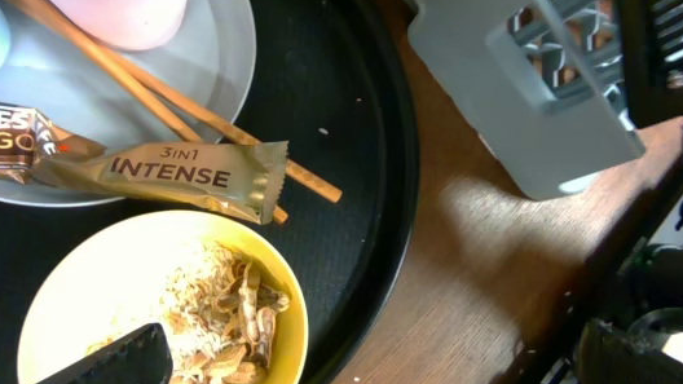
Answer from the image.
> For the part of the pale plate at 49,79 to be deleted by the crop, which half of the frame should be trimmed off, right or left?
left
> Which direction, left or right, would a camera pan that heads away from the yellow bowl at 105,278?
right
